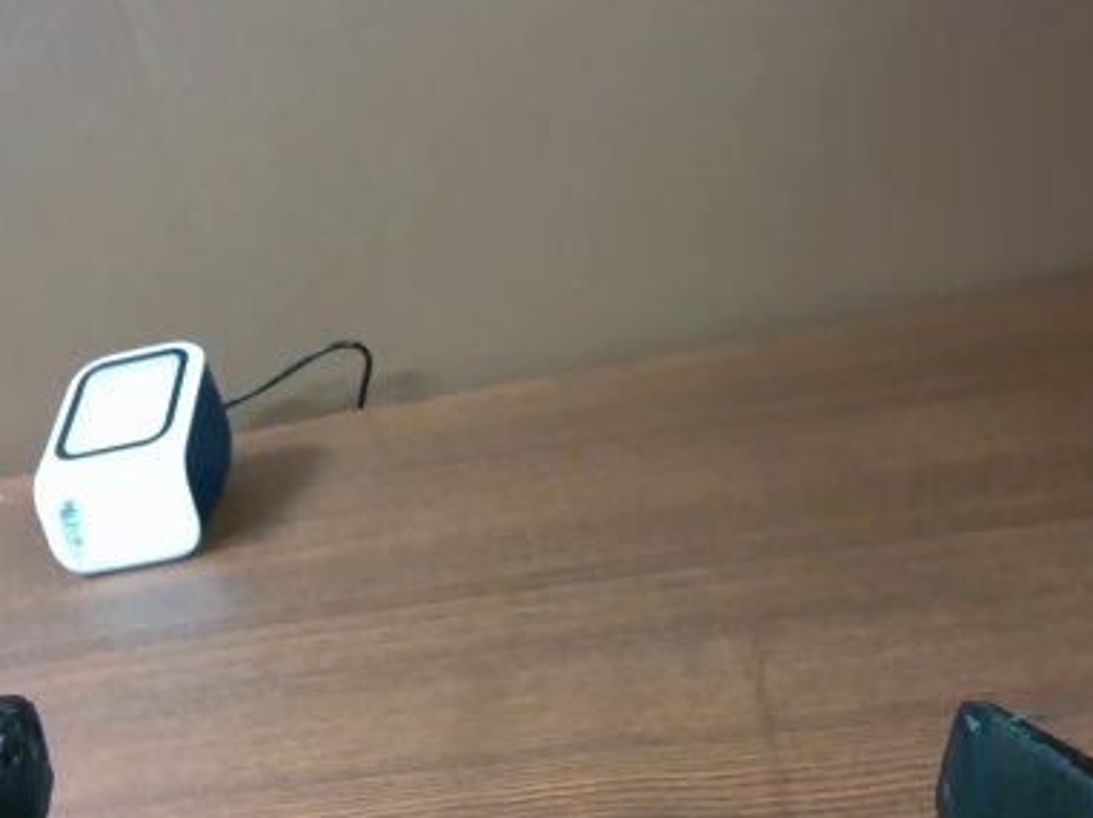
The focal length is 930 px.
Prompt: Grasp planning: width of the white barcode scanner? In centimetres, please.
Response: 11.0 cm

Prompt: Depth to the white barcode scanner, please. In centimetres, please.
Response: 50.6 cm

